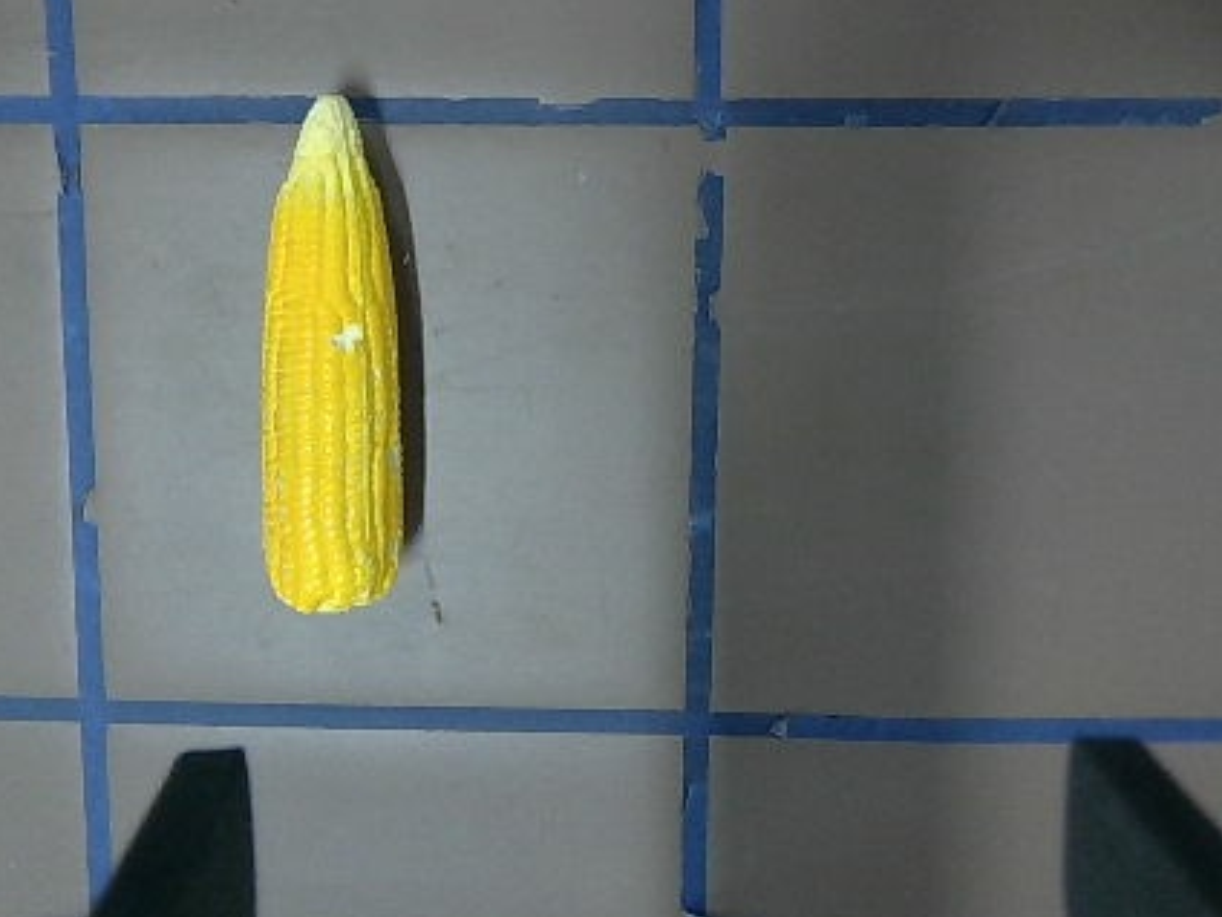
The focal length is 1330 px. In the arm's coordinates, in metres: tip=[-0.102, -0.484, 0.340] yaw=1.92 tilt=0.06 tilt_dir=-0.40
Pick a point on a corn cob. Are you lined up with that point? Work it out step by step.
Corn cob: pixel (327, 335)
Going straight down, the gripper lands at: (614, 312)
Error right in the image ≈ -0.102 m
Error up in the image ≈ -0.002 m
Image right, in the arm's axes = (cos(yaw), sin(yaw)) = (cos(1.92), sin(1.92)) = (-0.342, 0.940)
Image up, in the arm's axes = (-sin(yaw), cos(yaw)) = (-0.940, -0.342)
Move = error right * image right + error up * image up = -0.102 * (-0.342, 0.940) + (-0.002) * (-0.940, -0.342) = (0.037, -0.095) m
New position = tip + move = (-0.102, -0.484) + (0.037, -0.095) = (-0.065, -0.579) m
Distance to move = sqrt(0.037^2 + (-0.095)^2) = 0.102 m
Lined up (within 0.02 m)? 0.102 >= 0.02, so no
